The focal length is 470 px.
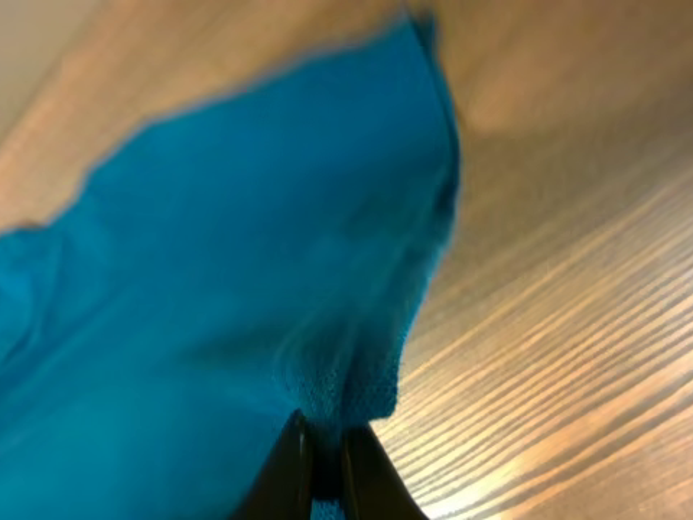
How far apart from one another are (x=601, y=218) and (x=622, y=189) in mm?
27

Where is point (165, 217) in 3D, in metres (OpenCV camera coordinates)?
(-0.185, -0.044, 0.474)

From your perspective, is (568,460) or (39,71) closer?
(568,460)

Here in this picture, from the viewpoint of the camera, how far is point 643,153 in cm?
36.3

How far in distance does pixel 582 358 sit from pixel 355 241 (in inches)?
8.27

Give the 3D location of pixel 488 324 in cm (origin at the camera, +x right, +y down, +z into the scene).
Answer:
(12.1, 5.5, 40.2)

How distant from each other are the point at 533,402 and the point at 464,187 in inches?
7.47

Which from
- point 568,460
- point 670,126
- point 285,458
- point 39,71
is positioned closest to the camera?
point 285,458

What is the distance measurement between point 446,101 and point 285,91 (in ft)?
0.49

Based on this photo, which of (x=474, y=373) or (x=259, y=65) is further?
(x=259, y=65)

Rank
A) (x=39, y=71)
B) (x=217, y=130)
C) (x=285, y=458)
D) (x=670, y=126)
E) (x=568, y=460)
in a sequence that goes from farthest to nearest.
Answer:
(x=39, y=71), (x=217, y=130), (x=568, y=460), (x=670, y=126), (x=285, y=458)

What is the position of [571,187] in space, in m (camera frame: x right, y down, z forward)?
(0.180, -0.059, 0.379)

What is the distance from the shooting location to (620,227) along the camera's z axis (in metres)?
0.37

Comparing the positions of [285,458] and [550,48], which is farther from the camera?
[550,48]

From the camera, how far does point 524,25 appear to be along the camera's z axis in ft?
1.26

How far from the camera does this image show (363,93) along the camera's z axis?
1.370ft

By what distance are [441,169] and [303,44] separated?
0.18 m

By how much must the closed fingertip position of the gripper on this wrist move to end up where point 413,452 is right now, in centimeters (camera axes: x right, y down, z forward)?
(6.3, 14.0, 33.0)

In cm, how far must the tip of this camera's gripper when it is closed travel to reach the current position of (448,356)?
33.4

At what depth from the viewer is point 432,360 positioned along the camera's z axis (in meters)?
0.42

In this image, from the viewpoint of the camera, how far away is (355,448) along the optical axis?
0.240 feet

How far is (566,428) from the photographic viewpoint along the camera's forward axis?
0.39 meters

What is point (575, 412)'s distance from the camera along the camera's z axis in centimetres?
38.5

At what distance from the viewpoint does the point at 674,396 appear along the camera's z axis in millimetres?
365

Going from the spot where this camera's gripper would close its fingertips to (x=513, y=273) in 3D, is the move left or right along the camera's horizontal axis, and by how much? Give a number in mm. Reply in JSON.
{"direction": "right", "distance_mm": 142}

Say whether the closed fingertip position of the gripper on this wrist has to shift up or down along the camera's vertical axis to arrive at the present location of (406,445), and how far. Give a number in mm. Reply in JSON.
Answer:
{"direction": "down", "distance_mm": 134}

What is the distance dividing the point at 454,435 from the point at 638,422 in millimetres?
145
